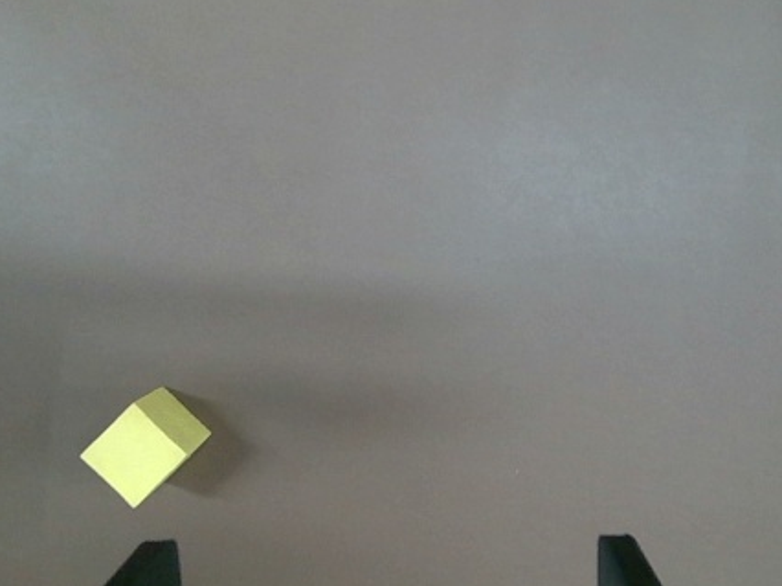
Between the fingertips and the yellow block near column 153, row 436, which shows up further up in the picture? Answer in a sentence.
In the picture, the yellow block near column 153, row 436 appears further up.
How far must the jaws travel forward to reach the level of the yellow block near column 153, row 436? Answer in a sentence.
In the gripper's forward direction, the gap from the tips to the yellow block near column 153, row 436 measures 15.0 inches.
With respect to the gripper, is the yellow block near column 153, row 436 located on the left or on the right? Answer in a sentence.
To bring the tool in line with the yellow block near column 153, row 436, nudge it left.
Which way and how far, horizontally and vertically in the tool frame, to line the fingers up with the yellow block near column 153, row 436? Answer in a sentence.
To line the gripper up with the yellow block near column 153, row 436 in its own frame, it should move 8.2 inches to the left and 4.0 inches down.
